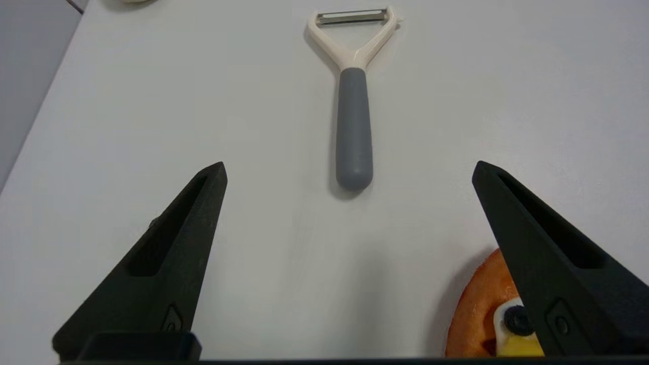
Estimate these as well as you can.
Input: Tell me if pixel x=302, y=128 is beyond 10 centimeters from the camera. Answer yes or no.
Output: yes
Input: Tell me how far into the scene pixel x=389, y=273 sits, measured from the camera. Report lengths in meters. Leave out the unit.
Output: 0.20
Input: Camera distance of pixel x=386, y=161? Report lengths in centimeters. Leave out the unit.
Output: 22
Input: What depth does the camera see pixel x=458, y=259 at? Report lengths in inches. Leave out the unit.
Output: 8
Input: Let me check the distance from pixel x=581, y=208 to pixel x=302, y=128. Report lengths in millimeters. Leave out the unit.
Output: 187
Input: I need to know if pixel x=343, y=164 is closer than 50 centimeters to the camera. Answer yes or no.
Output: yes
